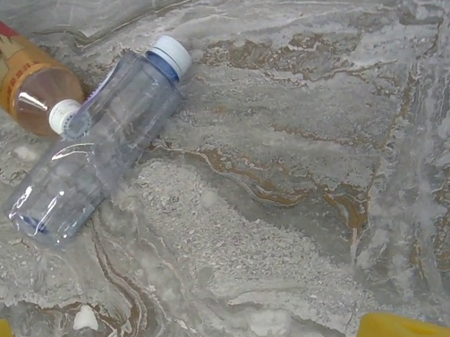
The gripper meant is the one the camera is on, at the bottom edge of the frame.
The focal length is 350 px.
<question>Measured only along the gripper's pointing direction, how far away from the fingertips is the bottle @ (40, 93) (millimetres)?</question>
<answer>223</answer>
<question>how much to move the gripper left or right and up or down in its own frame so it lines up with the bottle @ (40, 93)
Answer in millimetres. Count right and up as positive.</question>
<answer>-115, 31</answer>
